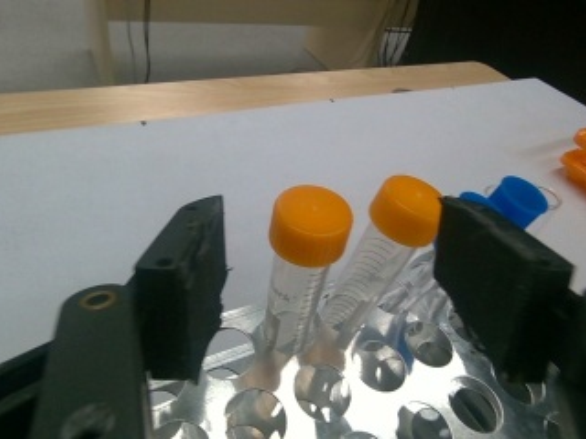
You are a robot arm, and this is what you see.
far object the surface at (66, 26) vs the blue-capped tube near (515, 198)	The surface at (66, 26)
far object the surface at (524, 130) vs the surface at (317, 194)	The surface at (524, 130)
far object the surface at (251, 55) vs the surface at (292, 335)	The surface at (251, 55)
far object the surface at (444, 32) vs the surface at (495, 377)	The surface at (444, 32)
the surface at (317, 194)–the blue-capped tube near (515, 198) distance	68 mm
